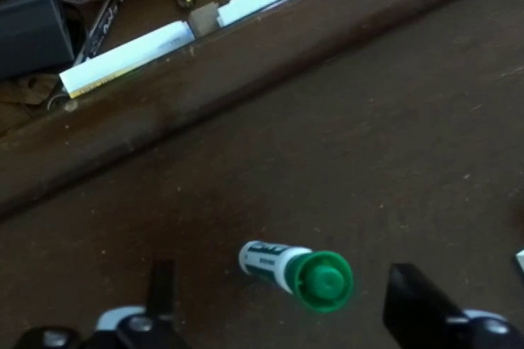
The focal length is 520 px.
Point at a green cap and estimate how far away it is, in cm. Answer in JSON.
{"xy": [318, 271], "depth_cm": 16.0}
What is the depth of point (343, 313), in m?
0.28
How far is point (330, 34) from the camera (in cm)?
26.5
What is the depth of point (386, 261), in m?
0.28
